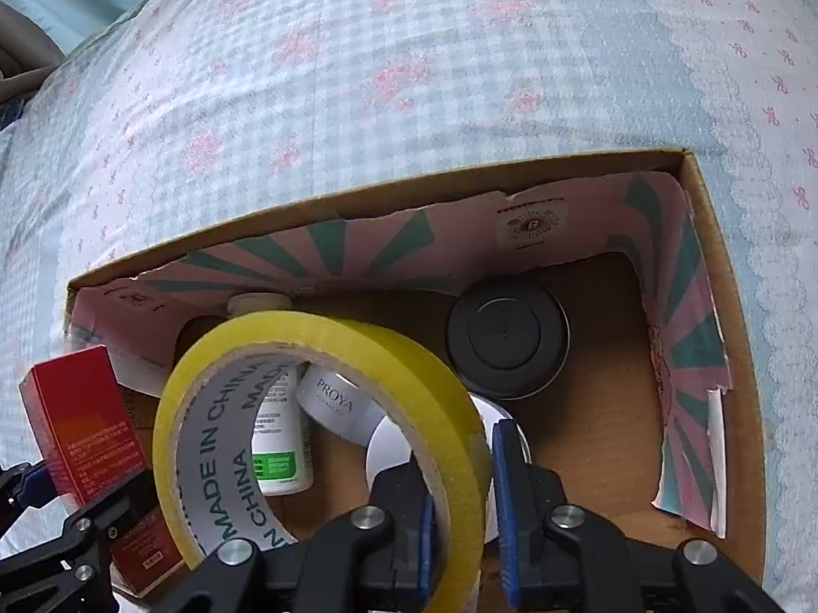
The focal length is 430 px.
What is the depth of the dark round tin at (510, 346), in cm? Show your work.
Real span ~ 5.2 cm
Edge pixels: (485, 280), (529, 396)
Span in pixels = sqrt((529 - 485)**2 + (396 - 280)**2) = 124 px
Depth = focal length * real span / span in pixels = 430 * 5.2 / 124 = 18.0 cm
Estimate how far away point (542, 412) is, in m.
0.213
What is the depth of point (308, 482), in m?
0.207
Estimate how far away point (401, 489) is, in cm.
8.9
